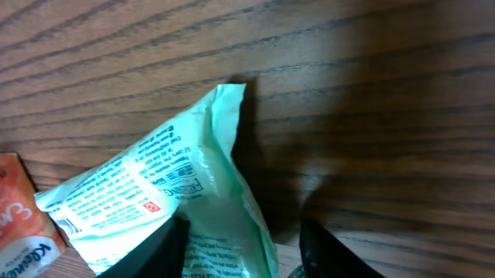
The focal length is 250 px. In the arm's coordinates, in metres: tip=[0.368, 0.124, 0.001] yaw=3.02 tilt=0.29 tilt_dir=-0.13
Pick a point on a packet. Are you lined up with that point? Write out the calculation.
Packet: pixel (32, 242)
Going straight down, the gripper lands at: (244, 229)
Gap right in the image ≈ -0.134 m
Gap up in the image ≈ -0.050 m
Image right, in the arm's axes = (cos(yaw), sin(yaw)) = (cos(3.02), sin(3.02)) = (-0.993, 0.121)
Image up, in the arm's axes = (-sin(yaw), cos(yaw)) = (-0.121, -0.993)
Move = gap right * image right + gap up * image up = -0.134 * (-0.993, 0.121) + (-0.050) * (-0.121, -0.993) = (0.139, 0.033) m
New position = tip + move = (0.368, 0.124) + (0.139, 0.033) = (0.507, 0.157) m
Distance to move = sqrt(0.139^2 + 0.033^2) = 0.143 m
Lined up (within 0.02 m)? 0.143 >= 0.02, so no
